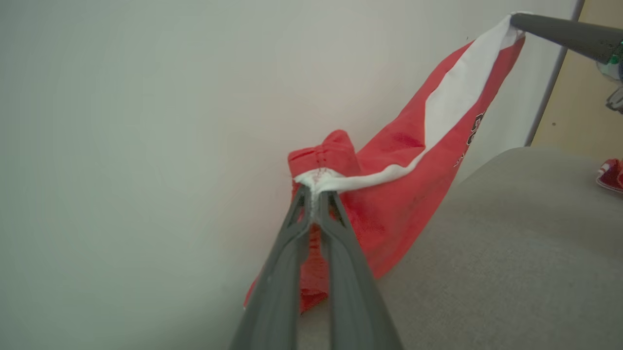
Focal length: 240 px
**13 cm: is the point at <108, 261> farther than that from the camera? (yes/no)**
Yes

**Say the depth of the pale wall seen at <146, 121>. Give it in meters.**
~0.163 m

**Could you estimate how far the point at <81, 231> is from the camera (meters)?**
~0.158 m

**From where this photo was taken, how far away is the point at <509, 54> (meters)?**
~0.226 m

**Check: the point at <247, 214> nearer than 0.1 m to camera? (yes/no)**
No

